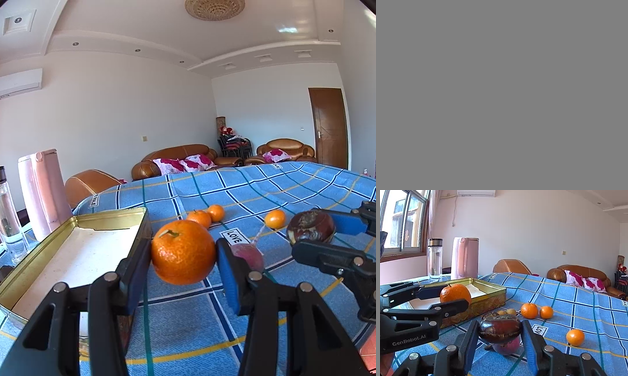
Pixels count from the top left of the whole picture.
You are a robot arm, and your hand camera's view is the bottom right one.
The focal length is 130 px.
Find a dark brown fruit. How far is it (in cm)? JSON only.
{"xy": [499, 328], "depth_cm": 10.3}
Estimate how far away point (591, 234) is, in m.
2.592
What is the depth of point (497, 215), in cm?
235.4
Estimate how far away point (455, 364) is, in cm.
6.5
